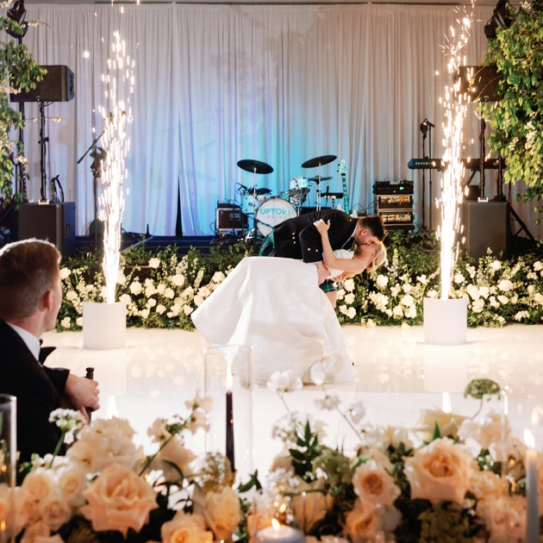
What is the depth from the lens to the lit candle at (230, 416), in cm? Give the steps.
Edge pixels: (228, 361), (231, 471)
Physical size parallel to the image plane ~ 20.6 cm
Size in the image = sqrt((231 - 228)**2 + (471 - 361)**2) = 110 px
Focal length ~ 900 px
Distance = focal length * physical size / size in the image = 900 * 20.6 / 110 = 168.5 cm
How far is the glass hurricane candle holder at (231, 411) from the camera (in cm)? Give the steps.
Edge pixels: (242, 345), (242, 477)
Physical size parallel to the image plane ~ 24.4 cm
Size in the image = 477 - 345 = 132 px
Distance = focal length * physical size / size in the image = 900 * 24.4 / 132 = 166.4 cm
